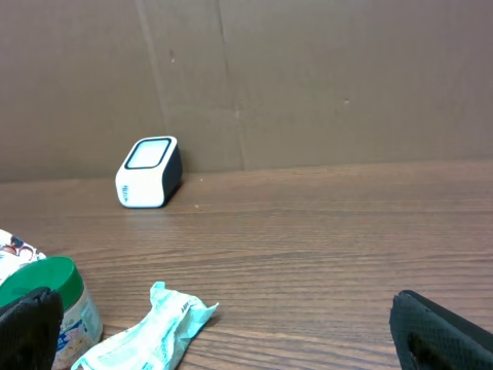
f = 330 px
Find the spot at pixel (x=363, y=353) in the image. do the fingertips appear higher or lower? higher
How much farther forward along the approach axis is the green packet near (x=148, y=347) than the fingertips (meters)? 0.122 m
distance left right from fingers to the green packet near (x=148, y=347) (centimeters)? 7.1 cm left
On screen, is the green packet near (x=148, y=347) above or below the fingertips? below
